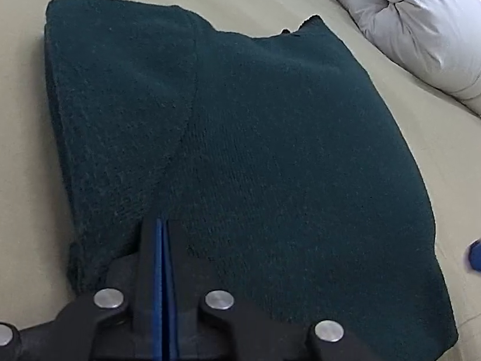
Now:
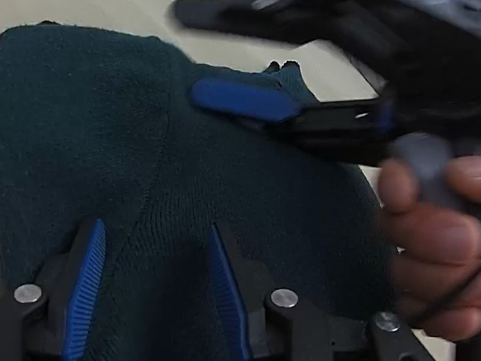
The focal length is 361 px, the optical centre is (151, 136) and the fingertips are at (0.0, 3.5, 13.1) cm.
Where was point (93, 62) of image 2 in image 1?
[127, 21]
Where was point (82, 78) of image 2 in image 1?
[121, 31]
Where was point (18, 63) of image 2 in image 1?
[69, 19]
